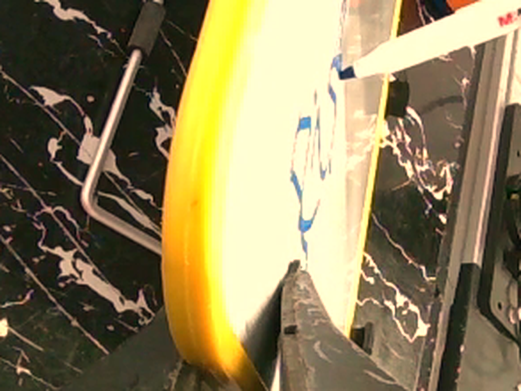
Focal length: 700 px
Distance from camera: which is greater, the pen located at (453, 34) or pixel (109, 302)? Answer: pixel (109, 302)
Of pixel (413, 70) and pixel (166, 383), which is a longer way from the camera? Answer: pixel (413, 70)
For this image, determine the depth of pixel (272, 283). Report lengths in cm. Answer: about 11.9cm
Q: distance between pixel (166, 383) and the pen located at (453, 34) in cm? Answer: about 12.7cm
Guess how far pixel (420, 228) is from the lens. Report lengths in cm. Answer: about 46.1cm
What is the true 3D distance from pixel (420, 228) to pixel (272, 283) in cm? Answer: about 35.8cm
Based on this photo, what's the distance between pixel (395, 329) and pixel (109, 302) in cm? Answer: about 20.6cm
